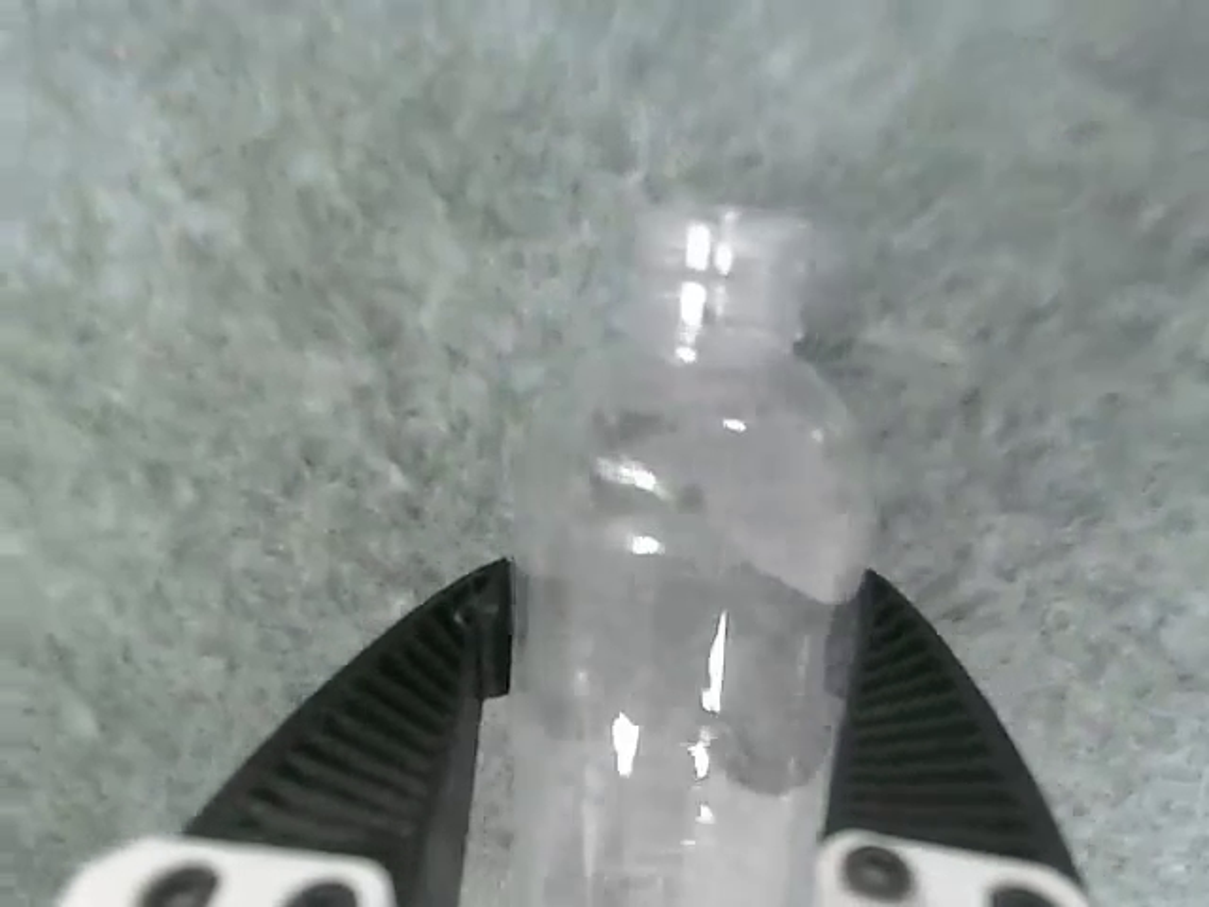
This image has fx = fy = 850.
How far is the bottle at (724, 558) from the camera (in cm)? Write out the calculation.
Actual size ~ 5.3 cm
Opposite edges: (515, 555), (866, 561)
Size in pixels = sqrt((866 - 515)**2 + (561 - 555)**2) = 351 px
Distance = focal length * actual size / size in pixels = 850 * 5.3 / 351 = 12.8 cm
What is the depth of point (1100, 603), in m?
0.143
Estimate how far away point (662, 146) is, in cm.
11.4
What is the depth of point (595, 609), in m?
0.131
